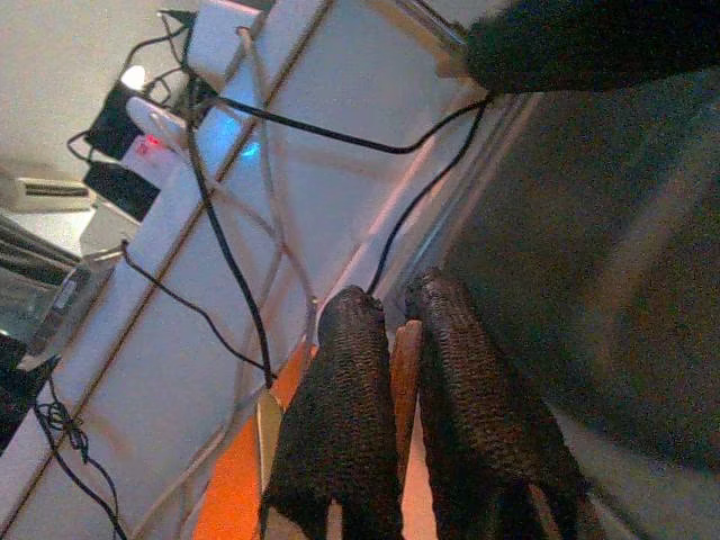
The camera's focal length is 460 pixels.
Question: Need depth of the thin wooden stick near (404, 367) from the camera. Use millimetres. Return JSON.
Answer: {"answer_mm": 82}

Question: depth of the point at (213, 424)
Use millimetres. Return JSON.
Answer: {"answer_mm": 471}

Question: Are the camera and the point at (546, 333) separated by more than 600 millimetres? Return JSON.
Answer: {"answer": false}

Question: Given 180 millimetres, is the point at (438, 128) nearer the camera than that? Return JSON.
Answer: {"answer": false}

Question: I'd like to know the distance between the point at (343, 50) and the thin wooden stick near (404, 367). Use millimetres. Return JSON.
Answer: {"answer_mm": 421}

Question: Please tell me the depth of the point at (230, 422) as seen from the camera. Use millimetres. Return JSON.
Answer: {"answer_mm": 465}

